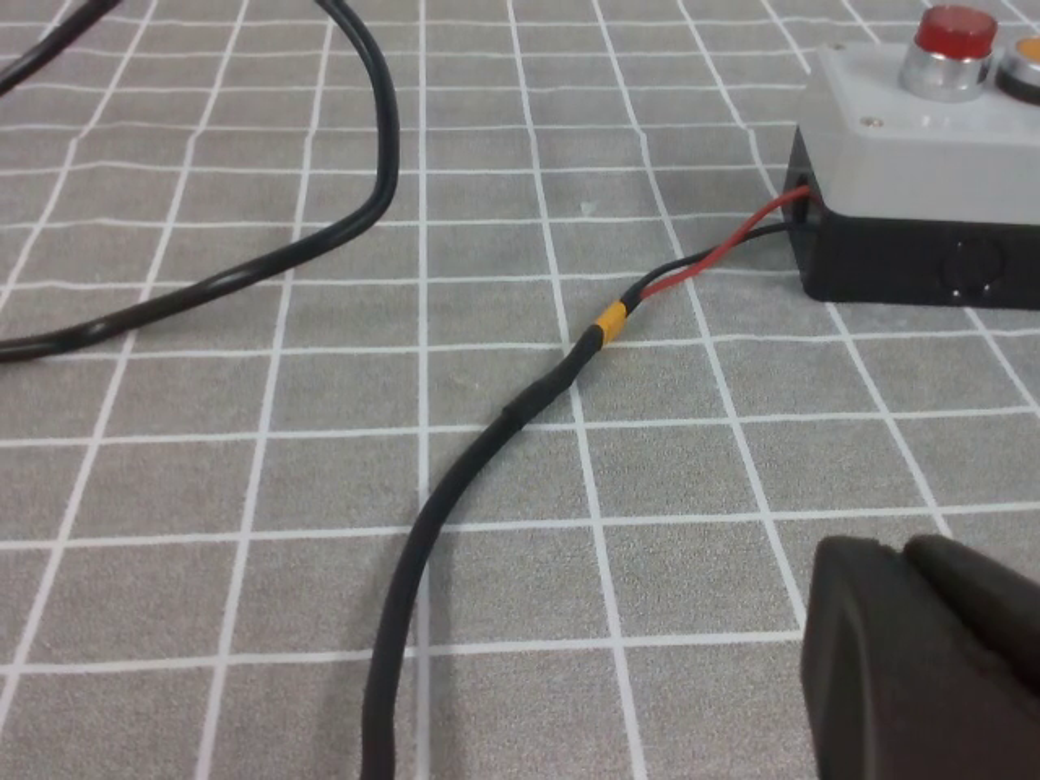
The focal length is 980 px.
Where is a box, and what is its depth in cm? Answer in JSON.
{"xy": [910, 155], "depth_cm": 31.7}
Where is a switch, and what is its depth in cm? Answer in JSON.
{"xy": [954, 33], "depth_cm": 31.5}
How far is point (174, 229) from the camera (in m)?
0.387
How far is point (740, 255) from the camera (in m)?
0.376
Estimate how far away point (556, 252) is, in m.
0.378
